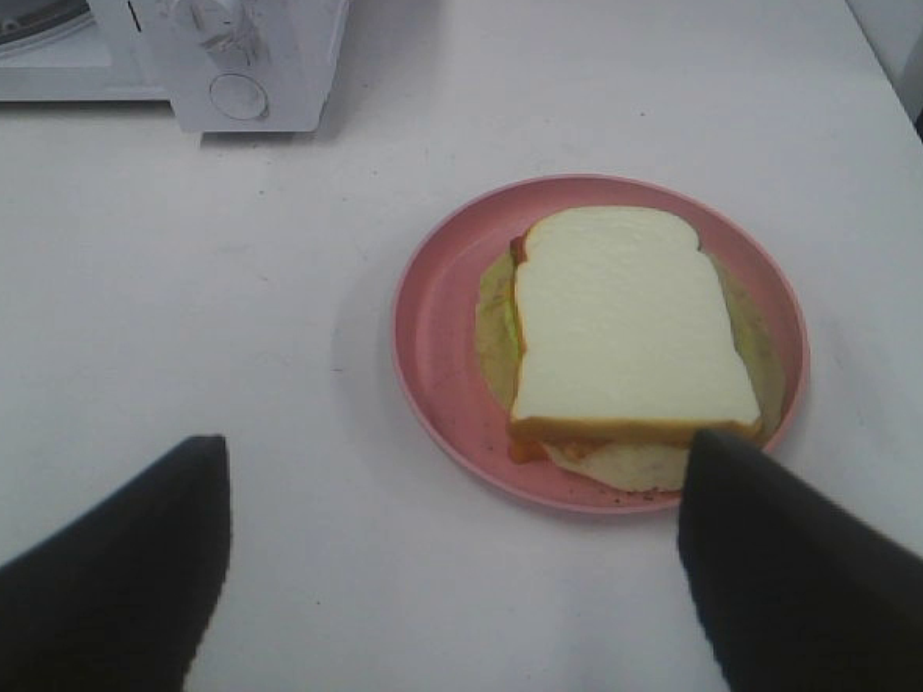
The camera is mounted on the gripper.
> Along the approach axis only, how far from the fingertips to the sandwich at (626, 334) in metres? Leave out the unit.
0.230
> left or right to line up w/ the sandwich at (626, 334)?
right
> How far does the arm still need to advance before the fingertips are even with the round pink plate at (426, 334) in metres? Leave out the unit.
0.287
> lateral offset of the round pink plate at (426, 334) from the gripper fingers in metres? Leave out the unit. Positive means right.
-0.010
